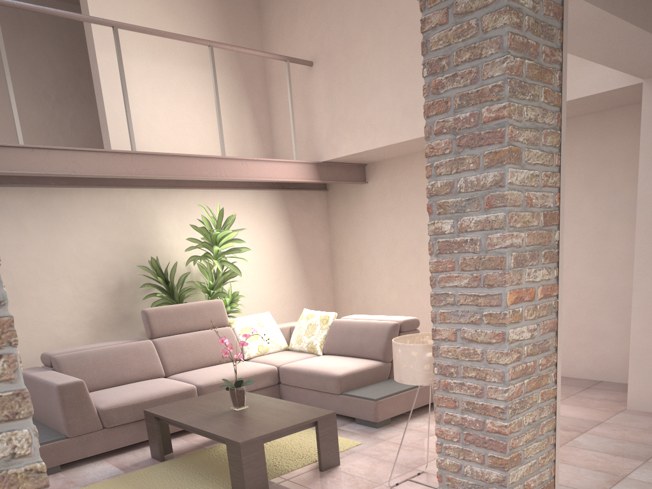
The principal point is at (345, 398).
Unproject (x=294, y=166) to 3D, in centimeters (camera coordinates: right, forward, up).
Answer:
(-53, 597, 240)

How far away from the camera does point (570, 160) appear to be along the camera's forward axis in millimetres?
4952

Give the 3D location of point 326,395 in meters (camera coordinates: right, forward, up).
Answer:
(-0.15, 4.61, 0.02)

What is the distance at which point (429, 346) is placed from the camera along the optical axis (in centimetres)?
280

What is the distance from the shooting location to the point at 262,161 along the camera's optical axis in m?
5.70

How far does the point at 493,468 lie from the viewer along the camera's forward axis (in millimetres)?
2565

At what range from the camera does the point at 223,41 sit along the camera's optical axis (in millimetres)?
6107

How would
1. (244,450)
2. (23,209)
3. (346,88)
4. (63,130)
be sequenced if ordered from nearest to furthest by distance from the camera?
(244,450), (23,209), (346,88), (63,130)

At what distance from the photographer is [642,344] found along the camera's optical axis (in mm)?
4134

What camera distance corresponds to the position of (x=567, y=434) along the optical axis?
3.87 m

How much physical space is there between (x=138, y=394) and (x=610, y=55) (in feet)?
12.1

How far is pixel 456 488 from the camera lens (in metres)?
2.74

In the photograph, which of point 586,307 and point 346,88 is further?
point 346,88

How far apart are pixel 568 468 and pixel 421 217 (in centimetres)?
378

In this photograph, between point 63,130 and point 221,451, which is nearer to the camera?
point 221,451

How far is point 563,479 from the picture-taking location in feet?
10.4

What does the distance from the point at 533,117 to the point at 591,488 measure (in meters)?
1.84

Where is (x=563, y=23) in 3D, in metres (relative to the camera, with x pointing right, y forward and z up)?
(0.88, 2.32, 1.51)

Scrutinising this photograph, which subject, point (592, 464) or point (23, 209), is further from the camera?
point (23, 209)

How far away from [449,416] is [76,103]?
6.54 metres

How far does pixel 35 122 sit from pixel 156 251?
239 cm

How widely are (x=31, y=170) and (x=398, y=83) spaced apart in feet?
10.5

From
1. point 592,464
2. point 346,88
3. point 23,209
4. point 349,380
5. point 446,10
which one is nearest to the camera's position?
point 446,10
